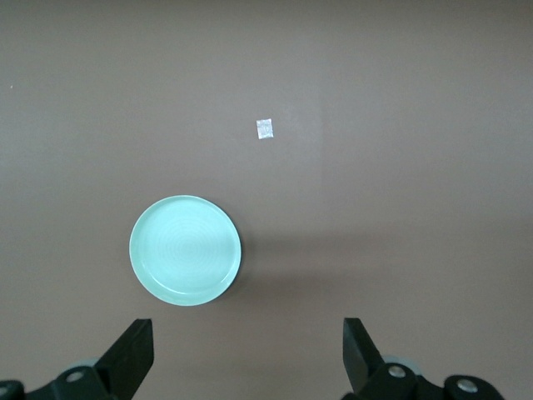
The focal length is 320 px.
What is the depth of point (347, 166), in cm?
52.1
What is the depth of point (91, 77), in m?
0.515
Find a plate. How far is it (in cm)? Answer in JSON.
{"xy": [184, 241], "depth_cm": 53.8}
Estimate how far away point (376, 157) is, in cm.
51.8
